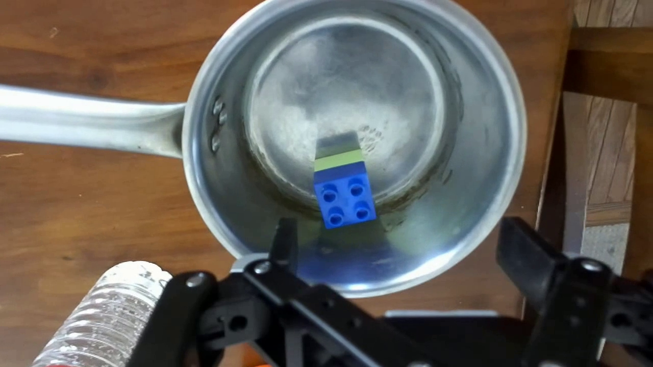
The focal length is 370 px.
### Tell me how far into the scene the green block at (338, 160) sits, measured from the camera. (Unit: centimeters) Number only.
22.6

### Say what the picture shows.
A metal pot on a wooden table holds a blue and green toy brick, with black gripper fingers in front.

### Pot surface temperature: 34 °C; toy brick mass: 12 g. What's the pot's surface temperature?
The pot's surface temperature is 34 °C.

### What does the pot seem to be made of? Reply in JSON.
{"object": "pot", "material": "metal"}

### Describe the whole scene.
A silver pot with a long handle sits on a brown wooden surface, with a blue and green toy brick inside it. A clear, ridged plastic bottle lies at the lower left. Black gripper jaws reach in from the bottom edge.

